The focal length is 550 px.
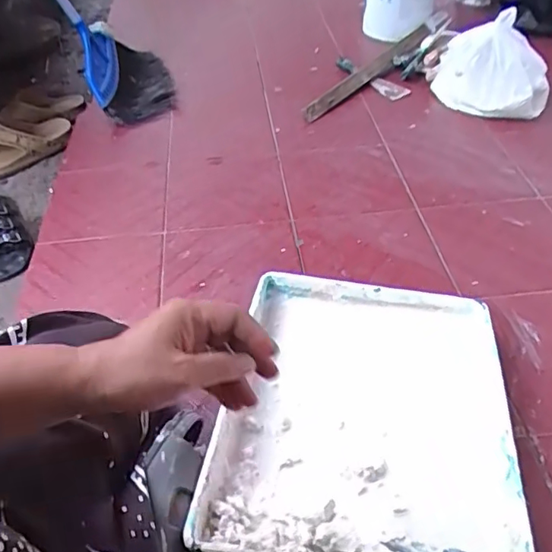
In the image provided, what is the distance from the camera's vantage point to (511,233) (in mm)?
820

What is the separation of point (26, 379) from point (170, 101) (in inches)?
34.84

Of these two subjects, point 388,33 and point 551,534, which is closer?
point 551,534

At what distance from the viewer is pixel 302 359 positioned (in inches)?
25.37

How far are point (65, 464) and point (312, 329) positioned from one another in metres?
0.33

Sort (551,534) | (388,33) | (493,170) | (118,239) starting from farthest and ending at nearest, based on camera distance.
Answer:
(388,33) > (493,170) > (118,239) > (551,534)

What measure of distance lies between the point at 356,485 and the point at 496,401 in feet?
0.56

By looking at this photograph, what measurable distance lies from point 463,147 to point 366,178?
0.735 ft

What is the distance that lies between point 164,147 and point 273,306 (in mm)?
446

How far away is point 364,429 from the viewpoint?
57.6 centimetres

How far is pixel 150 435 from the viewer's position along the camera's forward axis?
51.0cm

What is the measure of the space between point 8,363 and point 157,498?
0.632 ft

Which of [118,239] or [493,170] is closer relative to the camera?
[118,239]

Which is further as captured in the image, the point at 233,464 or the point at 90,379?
the point at 233,464

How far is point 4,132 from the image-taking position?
0.97m

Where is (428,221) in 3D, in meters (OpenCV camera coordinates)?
(0.233, -0.083, 0.848)

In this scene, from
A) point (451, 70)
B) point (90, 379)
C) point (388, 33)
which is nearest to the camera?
point (90, 379)

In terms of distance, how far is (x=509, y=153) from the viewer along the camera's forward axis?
98.1cm

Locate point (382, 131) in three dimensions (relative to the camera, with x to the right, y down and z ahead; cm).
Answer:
(20.6, -28.1, 107.7)

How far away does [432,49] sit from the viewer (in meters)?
1.22

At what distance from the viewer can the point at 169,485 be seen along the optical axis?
47.1 cm

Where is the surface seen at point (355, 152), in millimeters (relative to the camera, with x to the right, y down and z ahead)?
(143, -222, 993)

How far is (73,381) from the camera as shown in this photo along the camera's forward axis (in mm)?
346
